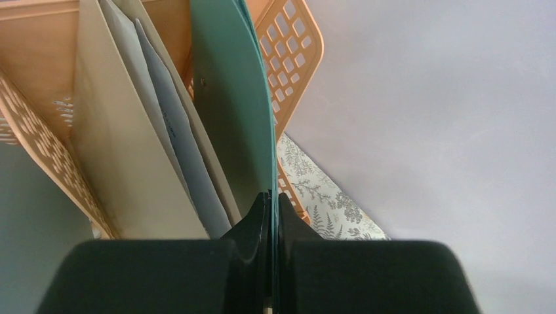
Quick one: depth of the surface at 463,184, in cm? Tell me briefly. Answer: About 39.4 cm from the camera.
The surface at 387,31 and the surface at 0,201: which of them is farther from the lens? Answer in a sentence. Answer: That's the surface at 0,201.
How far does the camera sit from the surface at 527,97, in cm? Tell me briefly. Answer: Roughly 26.6 cm from the viewpoint.
